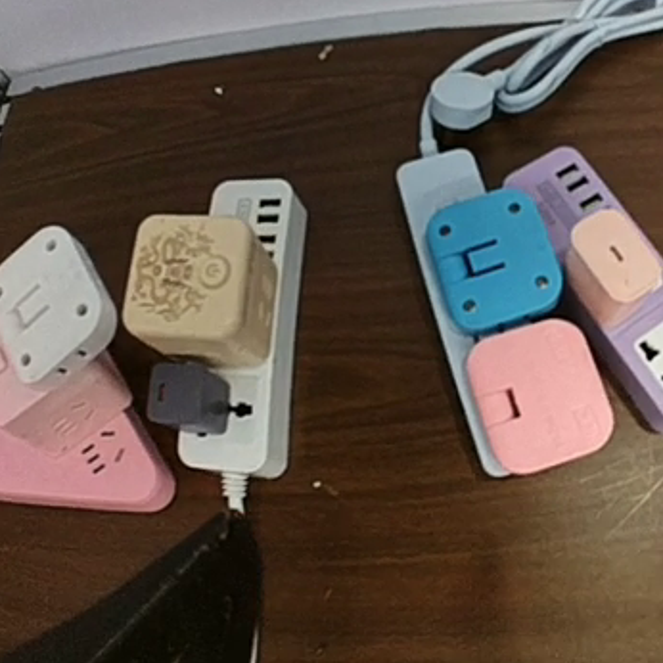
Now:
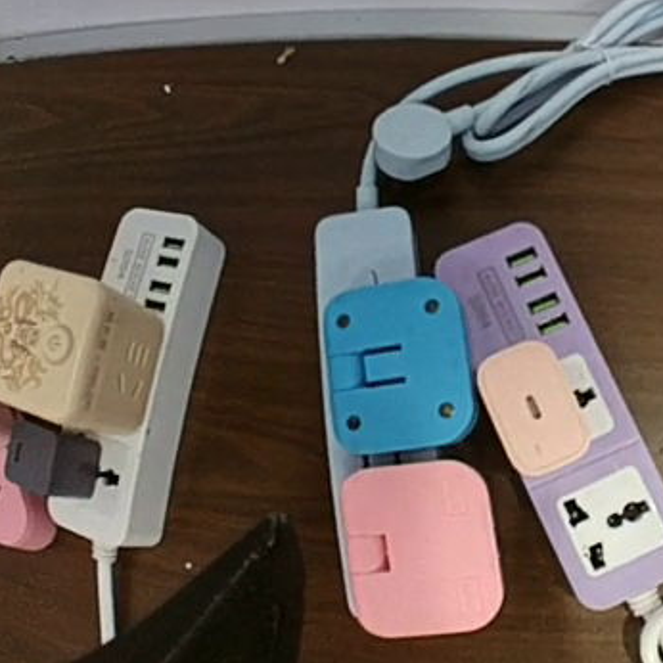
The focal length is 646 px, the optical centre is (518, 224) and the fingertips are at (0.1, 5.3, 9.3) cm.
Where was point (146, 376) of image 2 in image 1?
[271, 310]
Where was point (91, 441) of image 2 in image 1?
[221, 380]
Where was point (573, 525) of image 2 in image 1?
[649, 360]
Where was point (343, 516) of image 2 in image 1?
[470, 384]
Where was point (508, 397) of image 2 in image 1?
[597, 250]
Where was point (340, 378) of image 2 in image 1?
[450, 274]
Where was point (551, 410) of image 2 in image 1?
[630, 254]
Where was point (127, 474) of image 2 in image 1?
[260, 401]
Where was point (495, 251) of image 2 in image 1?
[546, 170]
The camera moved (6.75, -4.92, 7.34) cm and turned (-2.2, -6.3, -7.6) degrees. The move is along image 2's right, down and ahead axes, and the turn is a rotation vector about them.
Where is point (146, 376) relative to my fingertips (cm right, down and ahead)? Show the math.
Match in image 1: (271, 310)
Lens distortion: too large to triangulate
Depth ≈ 23.9 cm
Right of the camera ≈ -15.9 cm
Down from the camera ≈ 6.5 cm
Offset = (right, down, depth) - fingertips = (-15.9, 6.5, 23.9) - (0.1, 5.3, 9.3) = (-16.0, 1.2, 14.6) cm
Between the fingers? no
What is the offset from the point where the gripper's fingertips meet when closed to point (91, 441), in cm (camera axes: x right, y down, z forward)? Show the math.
Match in image 1: (221, 380)
Lens distortion: too large to triangulate
Depth ≈ 23.0 cm
Right of the camera ≈ -18.8 cm
Down from the camera ≈ 9.5 cm
Offset = (right, down, depth) - fingertips = (-18.8, 9.5, 23.0) - (0.1, 5.3, 9.3) = (-18.9, 4.2, 13.7) cm
Between the fingers? no
